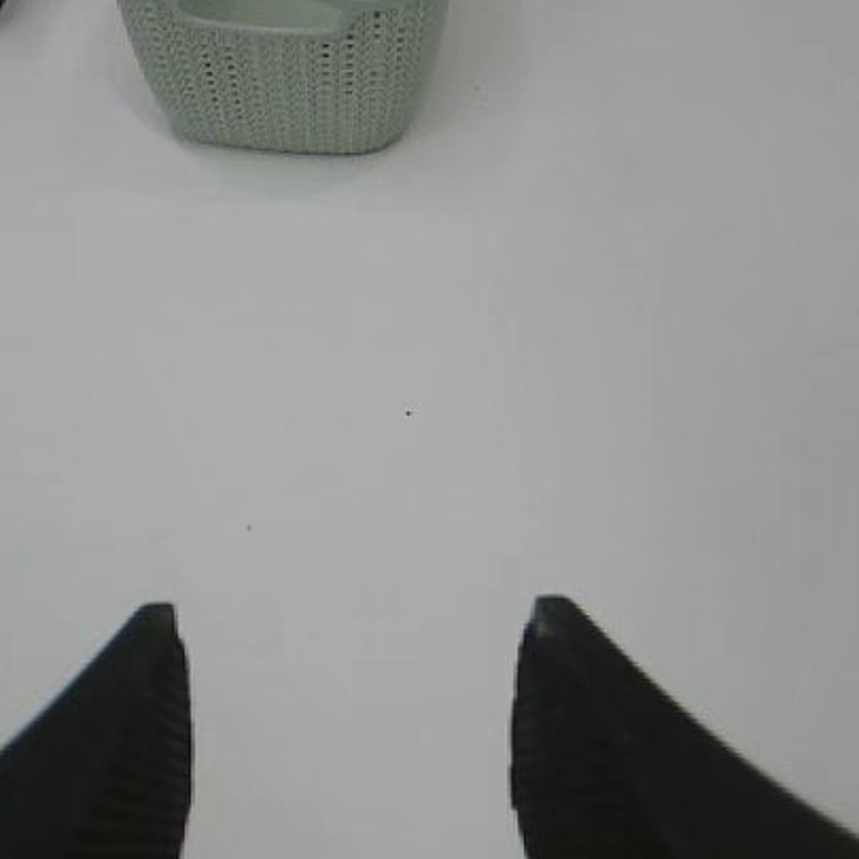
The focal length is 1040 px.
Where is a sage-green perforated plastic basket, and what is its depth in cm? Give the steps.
Pixel: (278, 47)
Edges: (134, 48), (435, 48)
Size in the image = 435 - 134 = 301 px
Physical size ~ 13.6 cm
Distance = focal length * physical size / size in the image = 1040 * 13.6 / 301 = 47.0 cm
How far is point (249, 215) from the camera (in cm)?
48.7
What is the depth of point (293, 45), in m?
0.448
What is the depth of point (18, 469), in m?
0.401
